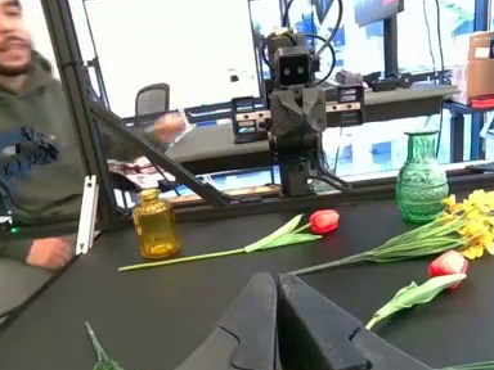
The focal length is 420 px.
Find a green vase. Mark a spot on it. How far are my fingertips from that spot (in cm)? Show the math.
Where the fingertips would meet: pixel (283, 288), depth ≈ 10.9 cm
Green vase: pixel (421, 179), depth ≈ 60.1 cm
Forward = object depth - fingertip depth = 60.1 - 10.9 = 49.2 cm
Right of the fingertips ≈ 24.6 cm
Down from the fingertips ≈ -7.4 cm
Total distance = sqrt(forward^2 + right^2 + down^2) = sqrt(49.2^2 + 24.6^2 + (-7.4)^2) = 55.5 cm
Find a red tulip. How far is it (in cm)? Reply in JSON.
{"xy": [449, 264], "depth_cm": 43.0}
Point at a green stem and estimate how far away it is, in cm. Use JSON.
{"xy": [232, 252], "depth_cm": 60.9}
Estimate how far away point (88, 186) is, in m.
0.75
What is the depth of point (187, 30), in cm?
313.9
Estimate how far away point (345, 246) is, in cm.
57.8
